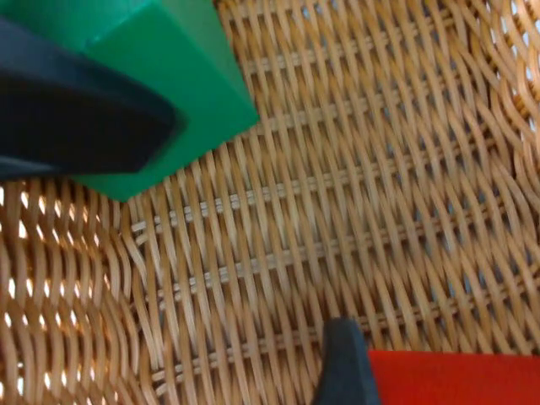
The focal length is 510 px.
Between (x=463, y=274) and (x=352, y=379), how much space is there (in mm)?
89

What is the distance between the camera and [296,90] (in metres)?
0.184

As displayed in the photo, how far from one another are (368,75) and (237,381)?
11.3 cm

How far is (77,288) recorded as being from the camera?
5.95 inches

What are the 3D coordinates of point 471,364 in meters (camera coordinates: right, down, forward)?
(0.038, 0.028, 0.097)

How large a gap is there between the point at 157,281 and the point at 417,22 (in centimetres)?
12.9

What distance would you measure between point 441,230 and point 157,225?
9.4cm

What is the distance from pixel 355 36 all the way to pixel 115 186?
0.100 metres

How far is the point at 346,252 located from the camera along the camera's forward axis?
16.7cm

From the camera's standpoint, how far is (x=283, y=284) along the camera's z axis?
16.6cm

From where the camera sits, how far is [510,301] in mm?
161

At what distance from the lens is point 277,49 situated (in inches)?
7.45

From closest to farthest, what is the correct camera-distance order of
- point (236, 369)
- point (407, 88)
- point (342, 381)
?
point (342, 381)
point (236, 369)
point (407, 88)

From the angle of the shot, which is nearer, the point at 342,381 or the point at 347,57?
the point at 342,381

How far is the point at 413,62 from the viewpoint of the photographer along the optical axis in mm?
183

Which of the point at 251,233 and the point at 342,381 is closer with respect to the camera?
the point at 342,381

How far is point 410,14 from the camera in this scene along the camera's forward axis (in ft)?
0.621

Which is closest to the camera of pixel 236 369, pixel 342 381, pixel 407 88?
pixel 342 381

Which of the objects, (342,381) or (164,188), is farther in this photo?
(164,188)

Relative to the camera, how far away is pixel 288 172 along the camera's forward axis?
0.175 m

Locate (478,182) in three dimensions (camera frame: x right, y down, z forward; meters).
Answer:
(0.069, -0.011, 0.171)

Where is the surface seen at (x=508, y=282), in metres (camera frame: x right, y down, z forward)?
(0.074, 0.020, 0.160)

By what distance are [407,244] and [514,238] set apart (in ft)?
0.109
